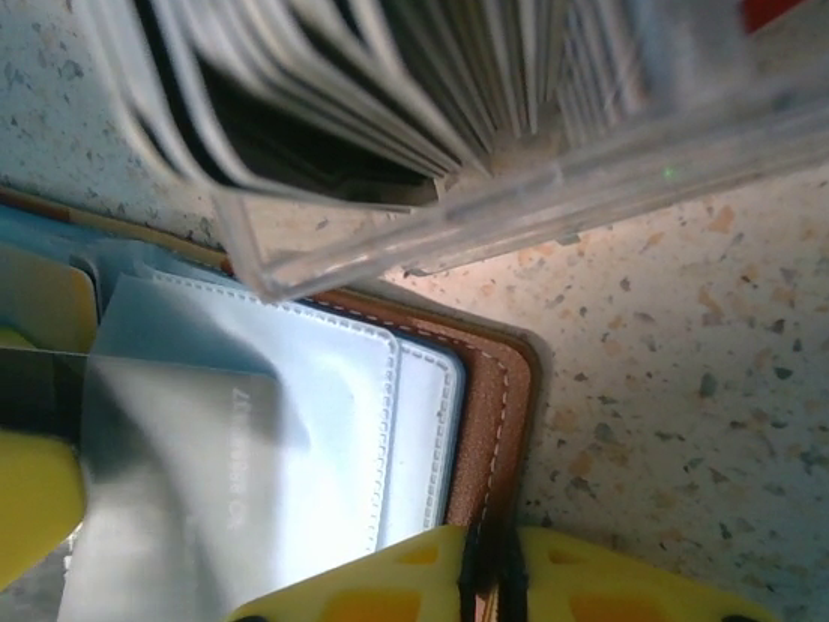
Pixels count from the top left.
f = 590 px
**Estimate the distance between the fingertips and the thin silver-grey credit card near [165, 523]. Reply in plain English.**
Distance from the fingertips to the thin silver-grey credit card near [165, 523]: 6.2 cm.

